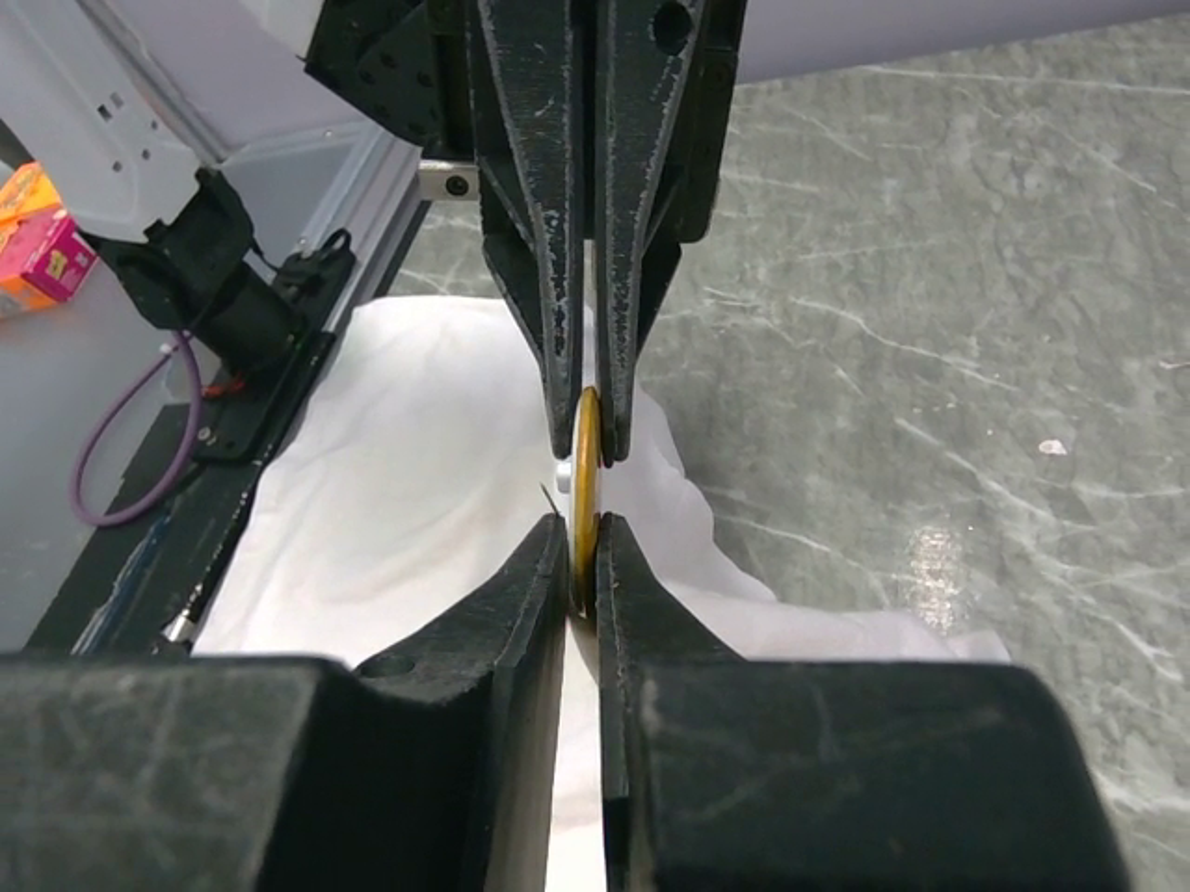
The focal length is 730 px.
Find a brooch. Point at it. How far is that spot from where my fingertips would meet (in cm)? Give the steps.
Where the fingertips would meet: at (583, 533), depth ≈ 14.9 cm
Brooch: at (584, 495), depth ≈ 12.5 cm
Forward = object depth - fingertip depth = 12.5 - 14.9 = -2.4 cm
Right of the fingertips ≈ 0.1 cm
Down from the fingertips ≈ -0.9 cm
Straight-line distance = √(forward² + right² + down²) = √((-2.4)² + 0.1² + (-0.9)²) = 2.6 cm
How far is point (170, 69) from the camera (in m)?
0.71
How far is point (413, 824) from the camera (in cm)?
4.5
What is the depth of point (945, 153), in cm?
45.2
